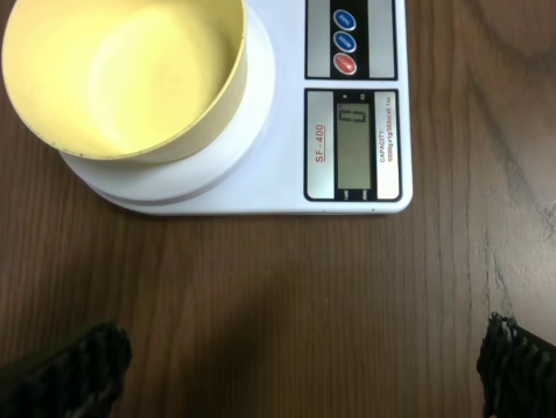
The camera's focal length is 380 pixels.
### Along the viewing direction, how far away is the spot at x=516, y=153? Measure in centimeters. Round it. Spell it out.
twenty-one centimetres

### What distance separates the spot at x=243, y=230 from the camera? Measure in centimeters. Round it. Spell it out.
twenty-four centimetres

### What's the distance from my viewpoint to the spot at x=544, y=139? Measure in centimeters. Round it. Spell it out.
twenty-one centimetres

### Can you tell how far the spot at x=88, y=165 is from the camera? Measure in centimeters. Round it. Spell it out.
twenty-one centimetres

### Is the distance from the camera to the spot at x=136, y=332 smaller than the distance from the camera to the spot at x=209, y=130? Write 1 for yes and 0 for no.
0

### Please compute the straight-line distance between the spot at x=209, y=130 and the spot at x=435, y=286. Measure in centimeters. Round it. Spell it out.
fifteen centimetres

